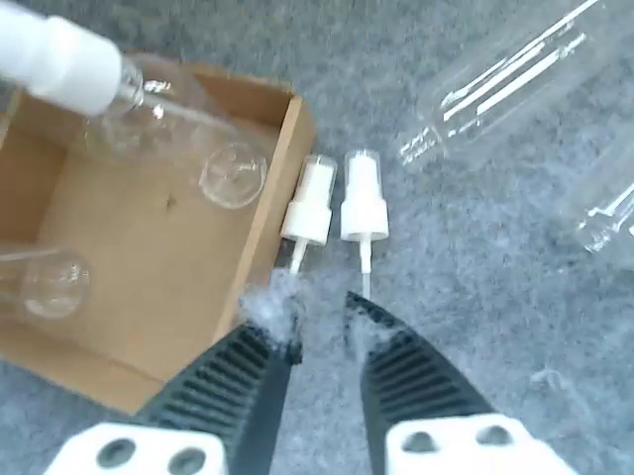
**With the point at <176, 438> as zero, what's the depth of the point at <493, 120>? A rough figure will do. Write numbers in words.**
fourteen centimetres

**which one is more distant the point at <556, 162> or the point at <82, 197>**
the point at <82, 197>

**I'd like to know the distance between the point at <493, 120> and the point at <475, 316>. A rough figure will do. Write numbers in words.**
nine centimetres

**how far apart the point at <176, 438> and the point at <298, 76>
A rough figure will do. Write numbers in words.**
twenty centimetres

